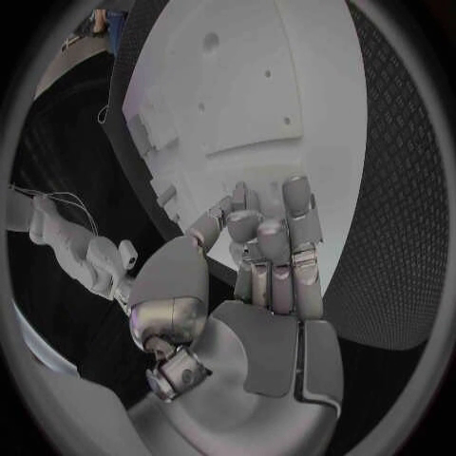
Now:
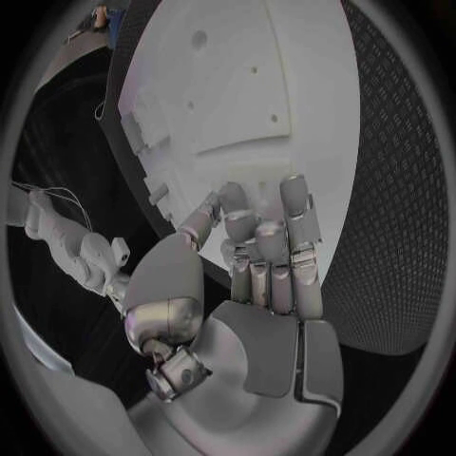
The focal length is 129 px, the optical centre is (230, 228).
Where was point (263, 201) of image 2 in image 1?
[275, 202]
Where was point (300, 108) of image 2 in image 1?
[311, 112]
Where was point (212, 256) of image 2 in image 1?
[220, 257]
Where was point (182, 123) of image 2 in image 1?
[192, 124]
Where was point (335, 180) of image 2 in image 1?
[344, 180]
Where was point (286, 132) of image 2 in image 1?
[298, 134]
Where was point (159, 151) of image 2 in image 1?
[166, 153]
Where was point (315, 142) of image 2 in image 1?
[325, 143]
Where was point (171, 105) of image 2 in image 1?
[180, 107]
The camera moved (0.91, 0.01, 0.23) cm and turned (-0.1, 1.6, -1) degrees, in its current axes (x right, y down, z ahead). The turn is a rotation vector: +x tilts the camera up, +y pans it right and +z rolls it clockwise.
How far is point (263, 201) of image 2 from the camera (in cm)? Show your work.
Same point in image 1: (275, 202)
Lens distortion: too large to triangulate
Depth ≈ 12.5 cm
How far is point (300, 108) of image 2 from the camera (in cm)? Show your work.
Same point in image 1: (311, 112)
Lens distortion: too large to triangulate
Depth ≈ 6.9 cm
